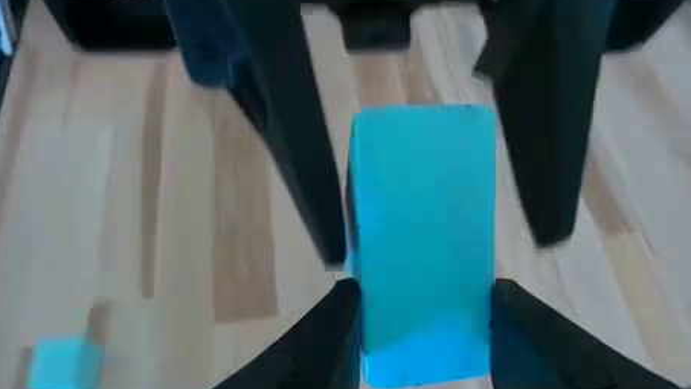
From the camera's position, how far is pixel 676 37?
1.722ft

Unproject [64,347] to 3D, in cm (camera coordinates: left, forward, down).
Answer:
(17.9, 31.8, 9.7)

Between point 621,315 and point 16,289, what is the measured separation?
1.477 feet

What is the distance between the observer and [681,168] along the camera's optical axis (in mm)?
433

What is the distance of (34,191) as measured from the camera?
0.414 metres

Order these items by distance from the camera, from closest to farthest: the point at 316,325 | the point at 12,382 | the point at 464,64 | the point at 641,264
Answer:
the point at 316,325 → the point at 12,382 → the point at 641,264 → the point at 464,64

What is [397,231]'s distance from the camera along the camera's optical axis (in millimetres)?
95

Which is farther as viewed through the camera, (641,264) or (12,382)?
(641,264)

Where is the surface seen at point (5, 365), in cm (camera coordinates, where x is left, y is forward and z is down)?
(23.1, 33.9, 11.6)

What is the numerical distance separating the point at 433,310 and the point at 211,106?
40.6cm

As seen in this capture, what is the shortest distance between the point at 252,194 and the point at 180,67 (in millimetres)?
165

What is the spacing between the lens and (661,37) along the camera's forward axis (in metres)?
0.524

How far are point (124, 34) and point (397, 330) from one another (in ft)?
0.371

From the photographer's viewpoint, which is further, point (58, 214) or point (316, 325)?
point (58, 214)

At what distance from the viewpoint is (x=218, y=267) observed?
0.378m

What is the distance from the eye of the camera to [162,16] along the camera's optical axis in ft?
0.491

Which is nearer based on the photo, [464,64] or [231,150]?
[231,150]

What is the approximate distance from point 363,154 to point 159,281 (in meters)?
0.321

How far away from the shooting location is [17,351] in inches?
13.56

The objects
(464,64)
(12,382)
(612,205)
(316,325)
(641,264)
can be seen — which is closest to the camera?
(316,325)

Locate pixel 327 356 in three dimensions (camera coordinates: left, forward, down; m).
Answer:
(0.003, 0.071, 0.023)

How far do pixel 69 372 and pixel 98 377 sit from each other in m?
0.029

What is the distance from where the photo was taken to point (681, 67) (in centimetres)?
50.0
